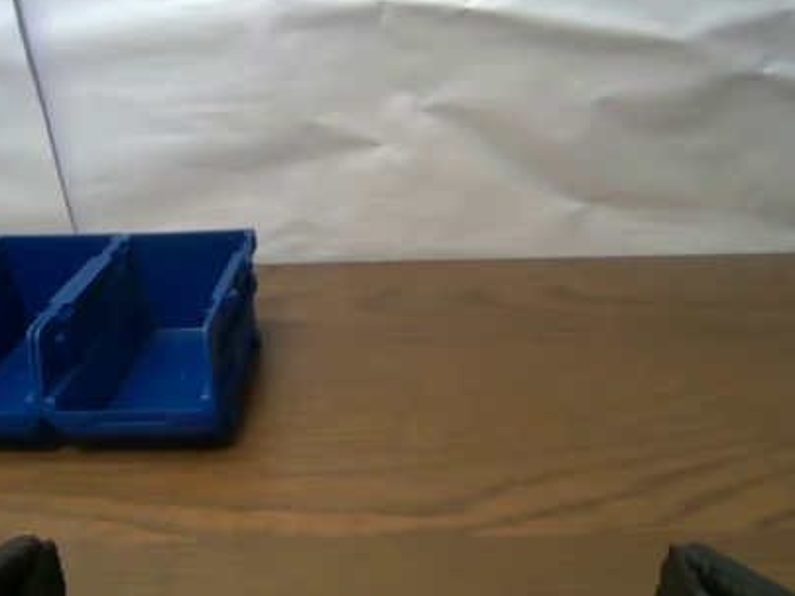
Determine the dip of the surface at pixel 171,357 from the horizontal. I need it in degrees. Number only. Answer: 1
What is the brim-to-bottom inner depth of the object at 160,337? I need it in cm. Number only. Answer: 7.8
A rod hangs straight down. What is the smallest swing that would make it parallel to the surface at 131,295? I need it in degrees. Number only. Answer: 1
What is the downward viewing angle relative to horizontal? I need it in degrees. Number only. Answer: 26
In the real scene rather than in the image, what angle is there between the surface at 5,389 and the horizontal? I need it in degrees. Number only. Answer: 2
